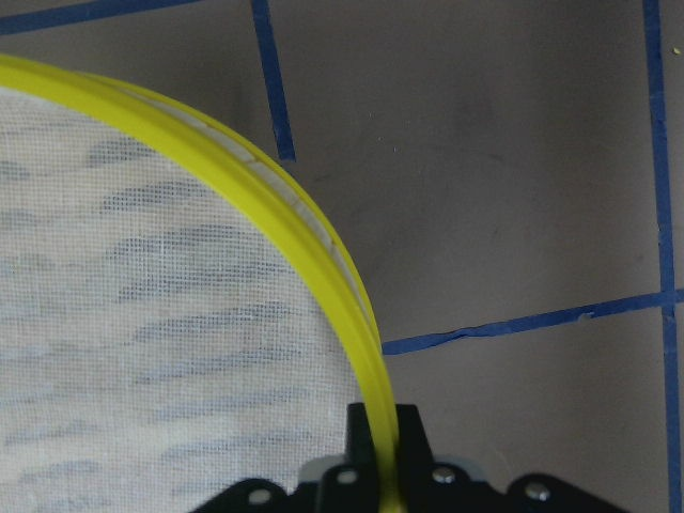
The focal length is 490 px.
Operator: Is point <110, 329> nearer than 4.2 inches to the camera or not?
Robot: No
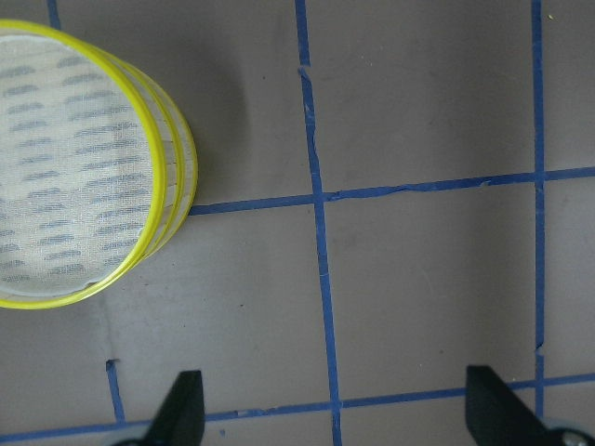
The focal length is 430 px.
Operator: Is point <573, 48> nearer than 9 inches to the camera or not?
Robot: No
